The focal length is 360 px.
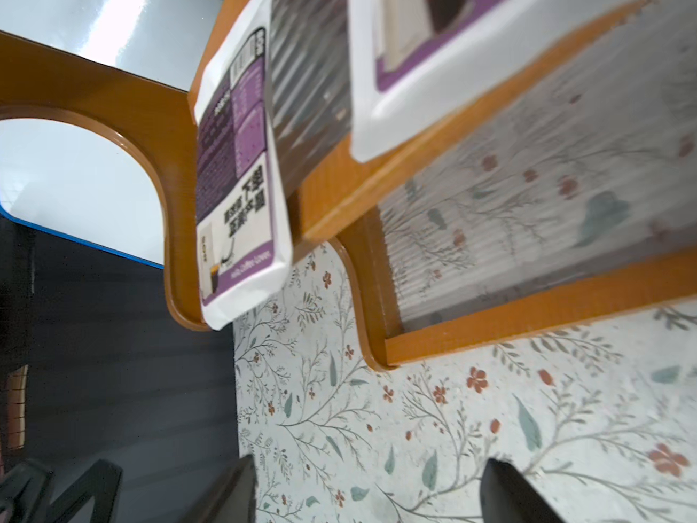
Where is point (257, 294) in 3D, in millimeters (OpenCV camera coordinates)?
(-36, 13, 146)

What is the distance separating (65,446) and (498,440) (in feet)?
1.77

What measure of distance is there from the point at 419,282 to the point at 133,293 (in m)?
0.47

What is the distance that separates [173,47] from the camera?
1.013 ft

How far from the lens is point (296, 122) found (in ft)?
0.43

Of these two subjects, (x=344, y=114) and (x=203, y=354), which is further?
(x=203, y=354)

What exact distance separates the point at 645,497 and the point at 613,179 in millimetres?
152

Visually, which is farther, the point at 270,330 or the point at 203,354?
the point at 203,354

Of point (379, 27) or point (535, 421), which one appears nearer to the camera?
point (379, 27)

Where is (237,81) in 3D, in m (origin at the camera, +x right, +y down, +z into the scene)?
(-0.049, -0.075, 0.169)

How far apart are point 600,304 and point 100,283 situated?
609 mm

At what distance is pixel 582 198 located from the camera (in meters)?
0.20

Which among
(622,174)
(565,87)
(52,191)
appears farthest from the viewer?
(52,191)

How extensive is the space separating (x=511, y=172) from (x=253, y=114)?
0.549ft

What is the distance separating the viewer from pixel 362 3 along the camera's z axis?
9.3 centimetres

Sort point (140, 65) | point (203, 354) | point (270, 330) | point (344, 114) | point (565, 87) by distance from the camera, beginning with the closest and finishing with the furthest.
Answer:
point (344, 114) < point (565, 87) < point (140, 65) < point (270, 330) < point (203, 354)

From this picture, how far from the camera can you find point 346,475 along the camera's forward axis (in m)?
0.35

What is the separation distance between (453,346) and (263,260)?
5.96 inches

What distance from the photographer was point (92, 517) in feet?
0.55

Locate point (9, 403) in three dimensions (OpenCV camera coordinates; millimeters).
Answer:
(-340, 135, 381)

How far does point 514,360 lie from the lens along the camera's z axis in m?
0.22

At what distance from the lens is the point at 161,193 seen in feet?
0.72

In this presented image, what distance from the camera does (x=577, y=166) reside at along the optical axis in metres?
0.20
